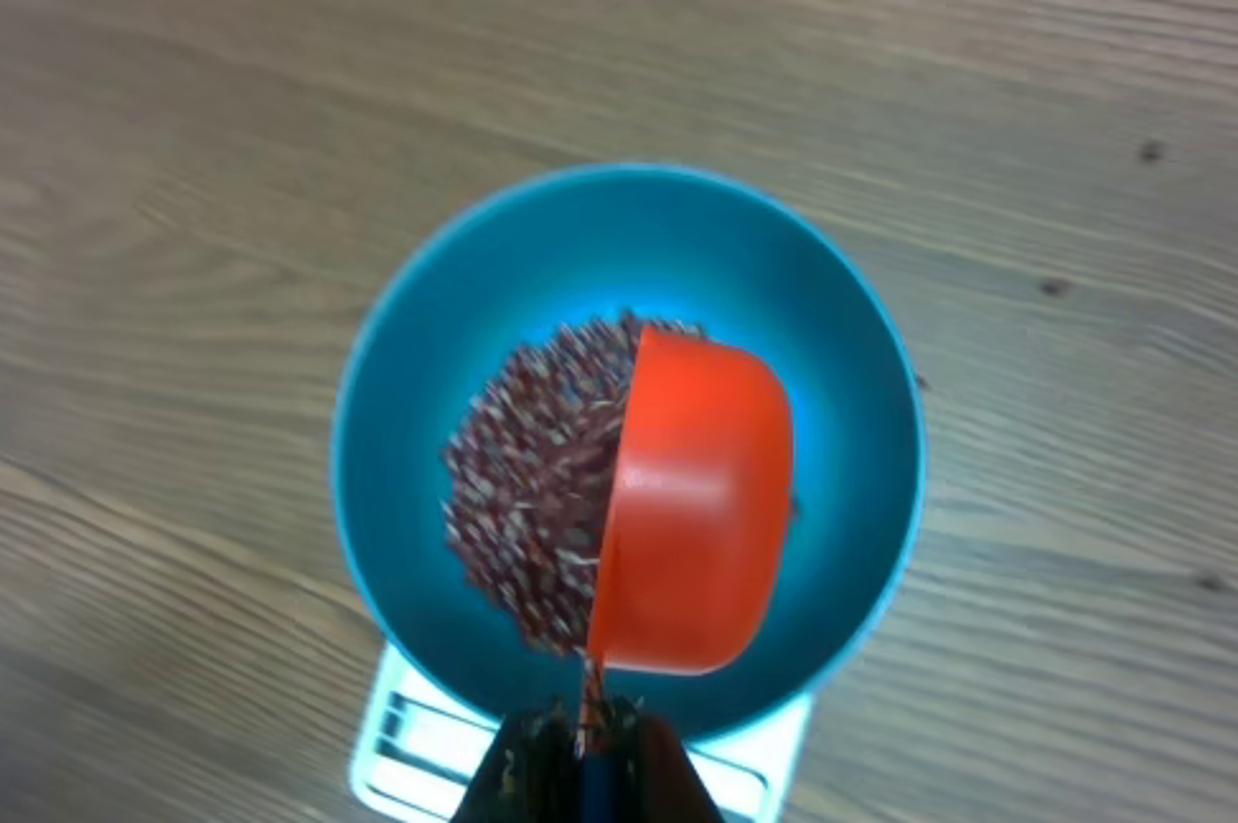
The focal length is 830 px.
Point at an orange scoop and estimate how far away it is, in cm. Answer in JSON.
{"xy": [697, 529], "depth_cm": 12.8}
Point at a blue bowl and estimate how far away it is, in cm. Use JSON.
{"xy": [657, 240], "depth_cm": 27.5}
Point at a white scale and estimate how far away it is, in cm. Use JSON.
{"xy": [425, 737], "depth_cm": 30.6}
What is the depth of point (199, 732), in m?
0.332
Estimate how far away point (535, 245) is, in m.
0.268
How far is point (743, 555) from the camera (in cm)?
13.1
